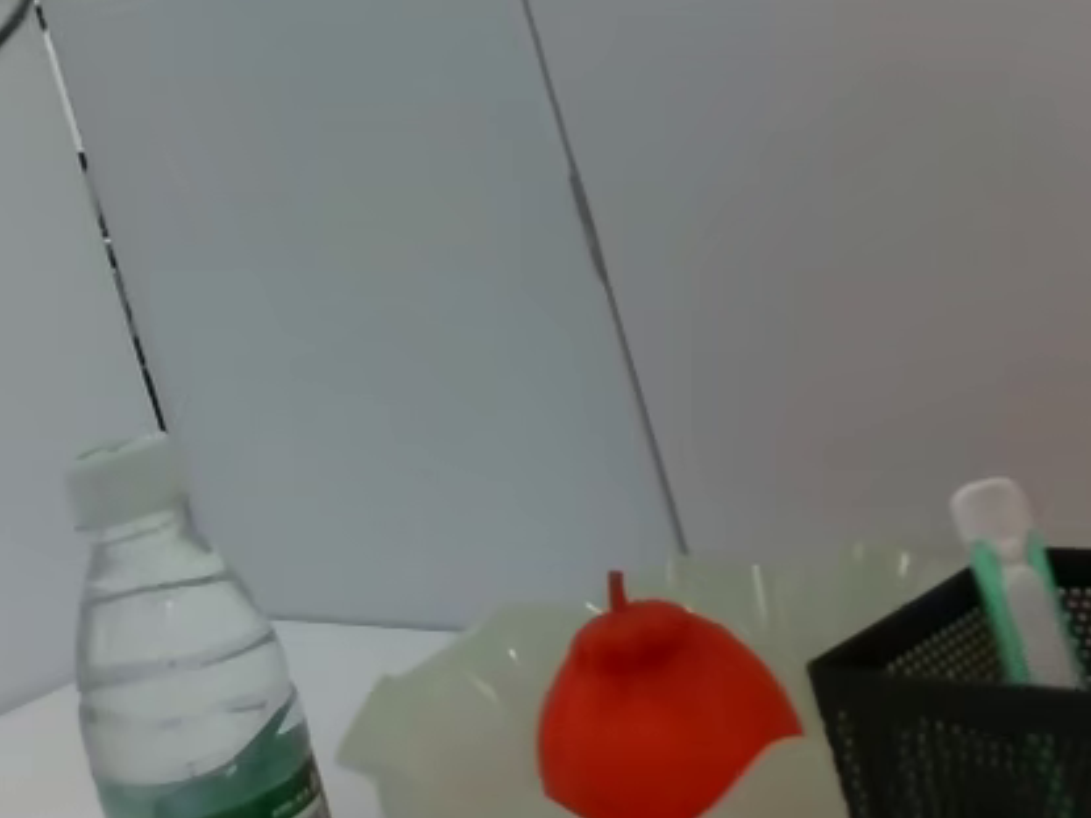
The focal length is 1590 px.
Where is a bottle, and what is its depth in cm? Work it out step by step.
Location: (193, 721)
Opposite edges: (78, 691), (274, 639)
Apparent size = √((274 - 78)² + (691 - 639)²) = 203 px
Actual size ≈ 5.5 cm
Depth = focal length · actual size / apparent size = 1590 · 5.5 / 203 = 43.1 cm
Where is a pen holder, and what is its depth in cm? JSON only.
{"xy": [963, 766], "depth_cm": 29.9}
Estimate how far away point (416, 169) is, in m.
0.762
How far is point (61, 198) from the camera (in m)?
0.992
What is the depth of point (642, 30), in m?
0.634
